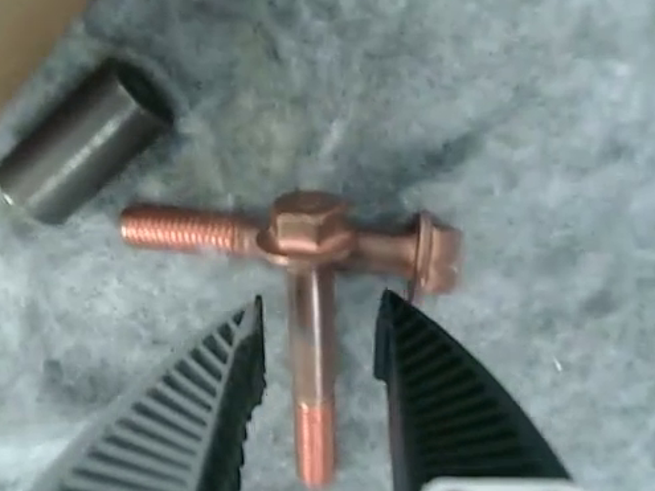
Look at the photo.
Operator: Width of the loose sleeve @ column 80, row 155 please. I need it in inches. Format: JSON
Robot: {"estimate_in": 0.8}
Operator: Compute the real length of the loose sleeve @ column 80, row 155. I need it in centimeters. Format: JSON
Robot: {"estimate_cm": 3.9}
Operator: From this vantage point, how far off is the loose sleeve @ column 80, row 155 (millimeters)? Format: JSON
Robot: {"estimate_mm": 119}
